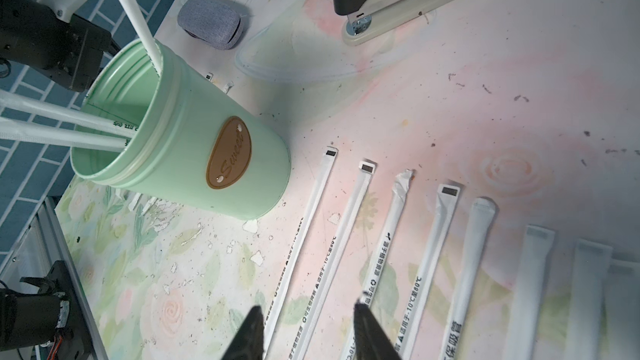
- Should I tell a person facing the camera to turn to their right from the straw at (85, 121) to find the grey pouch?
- no
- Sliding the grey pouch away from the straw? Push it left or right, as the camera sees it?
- right
